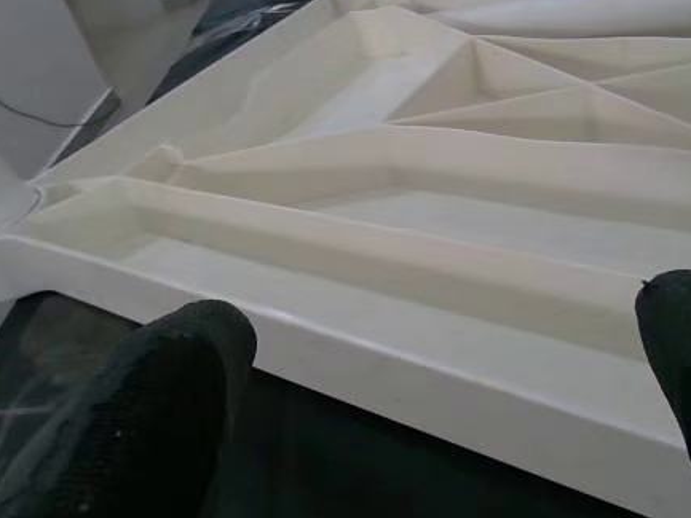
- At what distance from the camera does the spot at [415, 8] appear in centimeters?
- Looks like 42.8 centimetres.
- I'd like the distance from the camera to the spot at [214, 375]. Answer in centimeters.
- About 8.9 centimetres.
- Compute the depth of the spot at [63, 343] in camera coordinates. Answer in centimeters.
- 29.0 centimetres or so.
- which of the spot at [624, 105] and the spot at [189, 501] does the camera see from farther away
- It's the spot at [624, 105].
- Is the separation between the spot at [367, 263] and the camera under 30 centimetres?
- yes
